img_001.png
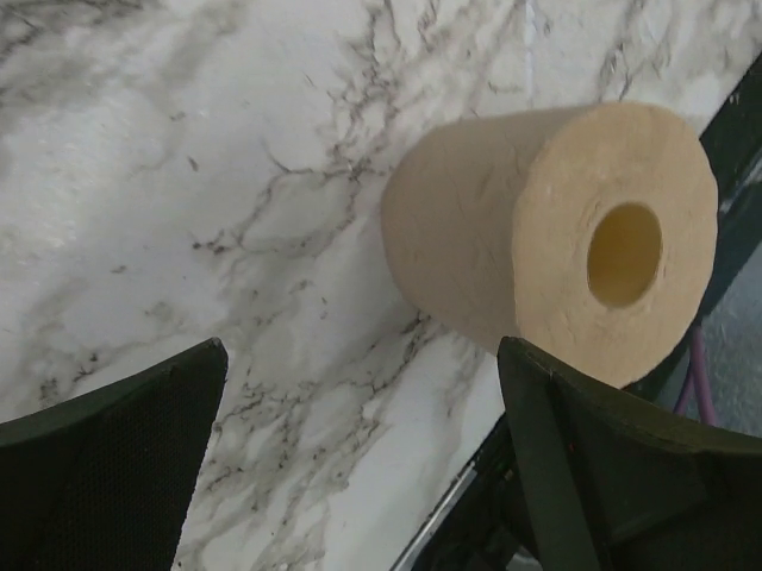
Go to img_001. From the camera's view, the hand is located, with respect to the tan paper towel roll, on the left.
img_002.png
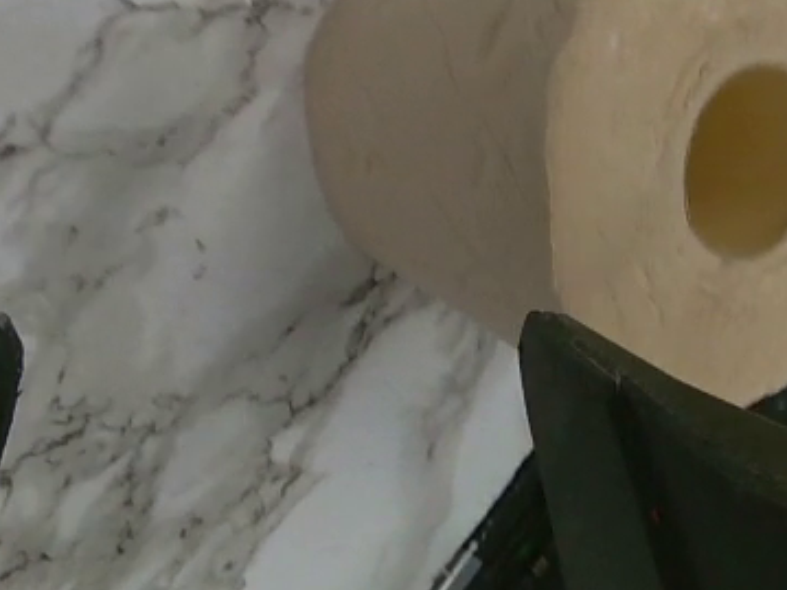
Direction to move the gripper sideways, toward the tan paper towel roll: right.
